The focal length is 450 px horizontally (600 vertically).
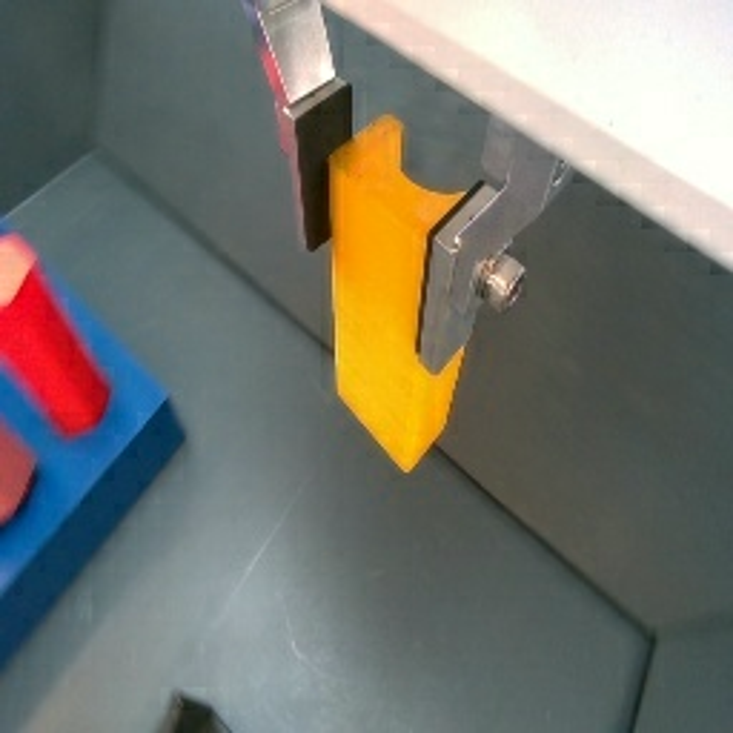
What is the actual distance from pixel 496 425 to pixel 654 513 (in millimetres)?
110

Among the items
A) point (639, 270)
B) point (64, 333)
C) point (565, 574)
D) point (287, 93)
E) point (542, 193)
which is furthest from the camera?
point (565, 574)

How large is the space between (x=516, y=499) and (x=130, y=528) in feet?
0.950

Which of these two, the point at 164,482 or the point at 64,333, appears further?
the point at 164,482

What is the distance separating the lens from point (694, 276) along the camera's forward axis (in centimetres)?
27.5

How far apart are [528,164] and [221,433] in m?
0.314

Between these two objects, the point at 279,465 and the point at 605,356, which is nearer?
the point at 605,356

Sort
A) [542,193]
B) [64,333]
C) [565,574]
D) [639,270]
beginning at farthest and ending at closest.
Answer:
[565,574] > [639,270] > [64,333] > [542,193]

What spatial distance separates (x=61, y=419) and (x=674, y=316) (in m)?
0.399

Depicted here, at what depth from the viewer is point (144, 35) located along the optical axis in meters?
0.449

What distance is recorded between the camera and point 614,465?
305 millimetres

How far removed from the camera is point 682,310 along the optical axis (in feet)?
0.917

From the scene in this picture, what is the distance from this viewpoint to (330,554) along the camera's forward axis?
0.329 metres

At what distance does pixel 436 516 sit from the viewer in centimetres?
34.3

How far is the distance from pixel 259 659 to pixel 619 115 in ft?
1.015

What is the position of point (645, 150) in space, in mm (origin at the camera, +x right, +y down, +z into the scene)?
(42, -24, 65)

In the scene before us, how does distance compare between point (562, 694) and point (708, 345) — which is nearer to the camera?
point (708, 345)

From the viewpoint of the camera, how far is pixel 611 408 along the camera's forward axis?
0.990 feet

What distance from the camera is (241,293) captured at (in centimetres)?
42.6

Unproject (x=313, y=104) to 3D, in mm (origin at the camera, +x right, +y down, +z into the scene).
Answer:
(-12, -55, 124)

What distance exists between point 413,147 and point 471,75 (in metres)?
0.279

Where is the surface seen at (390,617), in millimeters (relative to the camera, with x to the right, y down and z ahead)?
(23, 132, 312)

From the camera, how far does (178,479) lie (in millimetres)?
347
